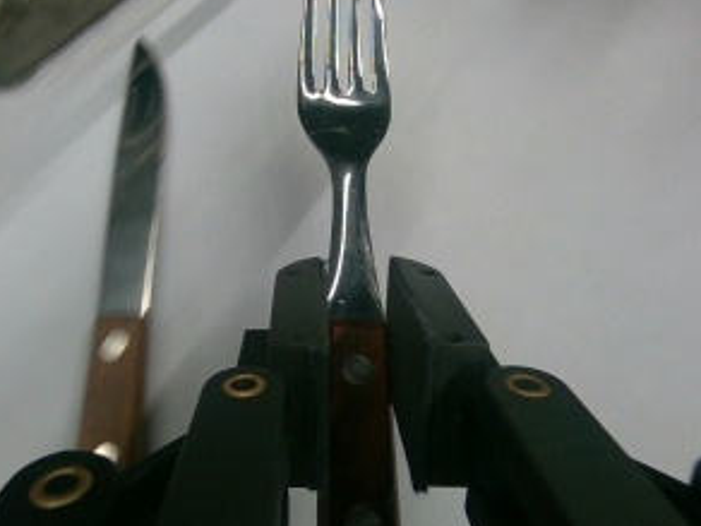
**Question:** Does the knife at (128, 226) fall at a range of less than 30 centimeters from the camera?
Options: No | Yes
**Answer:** Yes

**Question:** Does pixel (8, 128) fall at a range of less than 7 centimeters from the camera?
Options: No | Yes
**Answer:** No

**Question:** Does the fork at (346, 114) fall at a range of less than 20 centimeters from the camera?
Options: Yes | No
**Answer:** Yes

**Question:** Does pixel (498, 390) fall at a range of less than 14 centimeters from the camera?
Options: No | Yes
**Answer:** Yes

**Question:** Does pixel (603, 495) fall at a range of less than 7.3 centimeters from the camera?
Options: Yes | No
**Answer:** Yes

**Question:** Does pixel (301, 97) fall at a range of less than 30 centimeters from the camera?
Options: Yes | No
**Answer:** Yes

